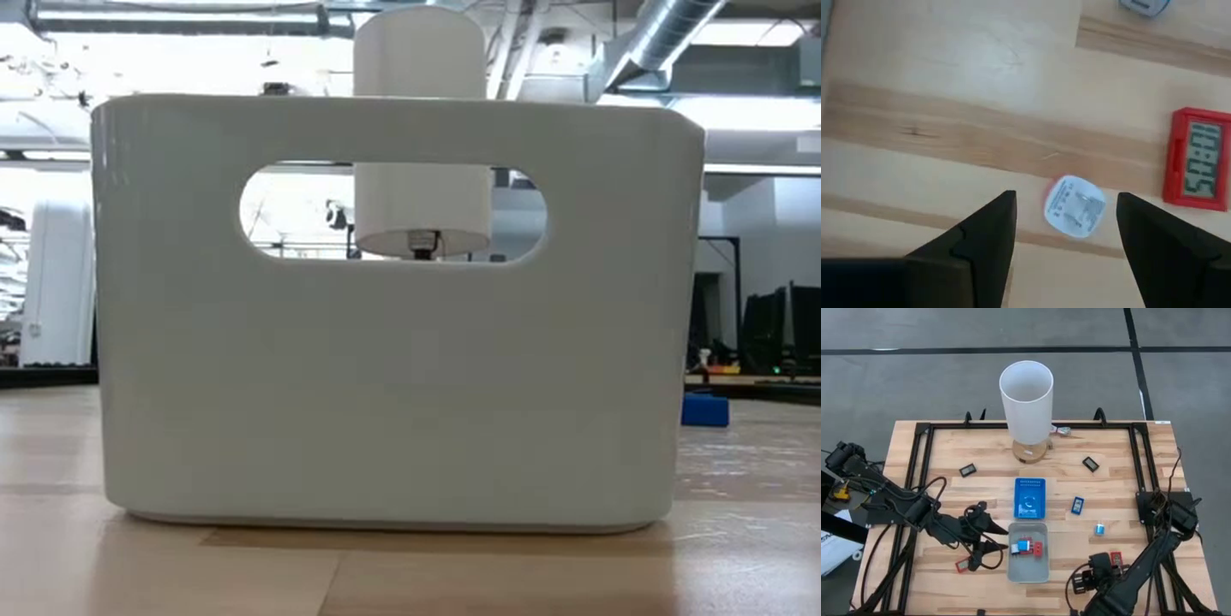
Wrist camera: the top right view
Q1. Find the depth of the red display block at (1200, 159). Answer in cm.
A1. about 17.4 cm

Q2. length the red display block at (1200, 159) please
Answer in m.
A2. about 0.062 m

